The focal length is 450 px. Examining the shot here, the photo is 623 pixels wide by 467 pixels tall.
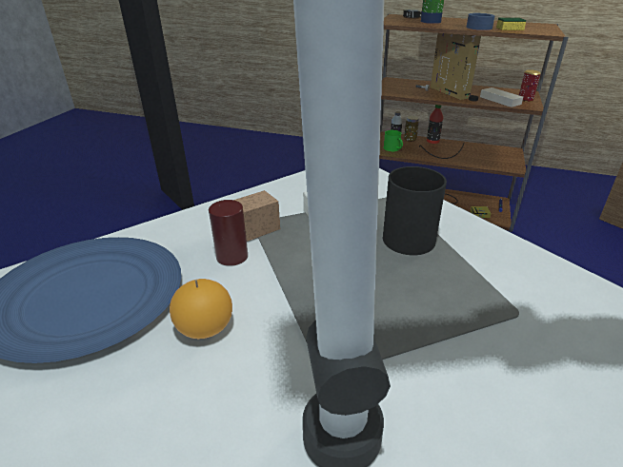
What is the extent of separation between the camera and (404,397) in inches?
18.65

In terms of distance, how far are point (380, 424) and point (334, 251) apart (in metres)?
0.21

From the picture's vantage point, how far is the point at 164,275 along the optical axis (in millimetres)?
636

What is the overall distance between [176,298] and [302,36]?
0.38 m

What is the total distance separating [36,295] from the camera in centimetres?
61.6

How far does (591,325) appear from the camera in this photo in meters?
0.56

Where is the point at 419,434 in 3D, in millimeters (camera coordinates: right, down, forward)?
(107, 199, 437)

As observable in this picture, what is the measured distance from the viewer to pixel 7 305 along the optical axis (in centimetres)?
59.1

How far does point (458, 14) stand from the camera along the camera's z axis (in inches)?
97.98

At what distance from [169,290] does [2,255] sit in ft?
6.06

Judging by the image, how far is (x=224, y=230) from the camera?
0.64 meters

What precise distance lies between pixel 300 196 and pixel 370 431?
0.52 metres

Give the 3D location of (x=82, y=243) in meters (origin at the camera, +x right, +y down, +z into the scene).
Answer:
(-0.346, 0.016, 0.698)

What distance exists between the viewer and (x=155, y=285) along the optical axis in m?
0.62

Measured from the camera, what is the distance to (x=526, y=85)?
190.7cm

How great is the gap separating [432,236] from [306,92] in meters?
0.48

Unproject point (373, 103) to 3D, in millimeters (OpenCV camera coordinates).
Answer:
(33, -70, 239)
